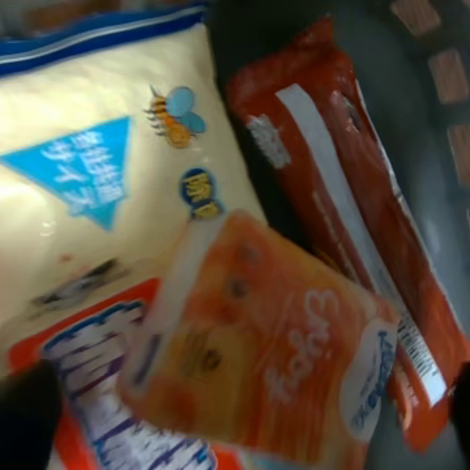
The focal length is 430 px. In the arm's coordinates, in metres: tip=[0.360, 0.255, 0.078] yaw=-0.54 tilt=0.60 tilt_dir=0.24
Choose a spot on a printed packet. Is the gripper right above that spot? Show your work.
Printed packet: at (297, 103)
Spot straight below the gripper: (243, 381)
Gap right in the picture ≈ 0.038 m
Gap up in the picture ≈ 0.076 m
Picture right, in the arm's axes = (cos(yaw), sin(yaw)) = (cos(-0.54), sin(-0.54)) = (0.858, -0.514)
Picture up, in the arm's axes = (-sin(yaw), cos(yaw)) = (0.514, 0.858)
Move = gap right × picture right + gap up × picture up = 0.038 × (0.858, -0.514) + 0.076 × (0.514, 0.858) = (0.072, 0.046) m
Goal = tip + move = (0.360, 0.255) + (0.072, 0.046) = (0.432, 0.301) m
Length of the move = √(0.072² + 0.046²) = 0.085 m
Lined up (within 0.02 m)? 0.085 ≥ 0.02, so no
